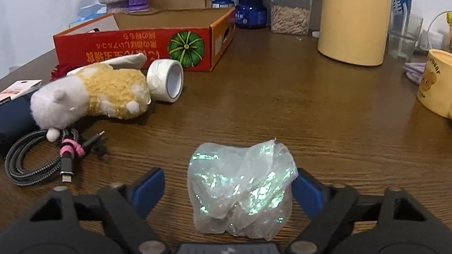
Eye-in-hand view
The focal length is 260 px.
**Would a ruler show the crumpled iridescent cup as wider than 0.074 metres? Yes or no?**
no

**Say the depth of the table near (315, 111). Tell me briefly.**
Close to 0.289 metres.

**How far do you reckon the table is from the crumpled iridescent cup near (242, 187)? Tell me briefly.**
0.190 metres or so.

